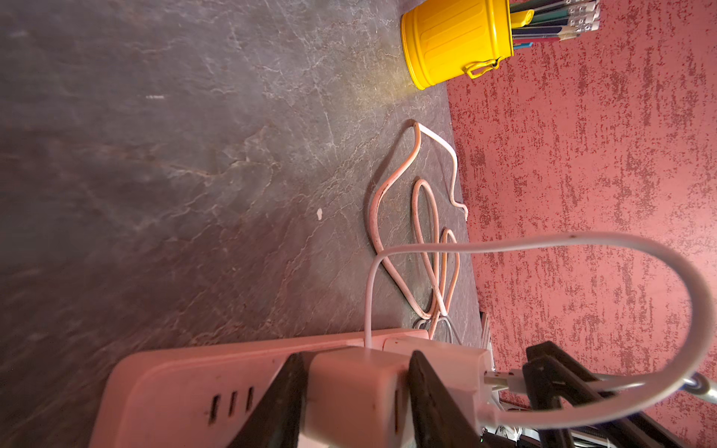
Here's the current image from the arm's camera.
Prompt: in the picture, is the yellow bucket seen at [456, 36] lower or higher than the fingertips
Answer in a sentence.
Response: In the picture, the yellow bucket seen at [456, 36] appears higher than the fingertips.

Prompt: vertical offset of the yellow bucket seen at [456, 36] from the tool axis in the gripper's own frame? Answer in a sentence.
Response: Go 136 millimeters up.

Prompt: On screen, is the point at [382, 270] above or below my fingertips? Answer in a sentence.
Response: In the photo, the point at [382, 270] is above the fingertips.

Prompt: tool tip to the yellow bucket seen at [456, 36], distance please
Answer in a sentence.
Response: That's about 340 millimeters.

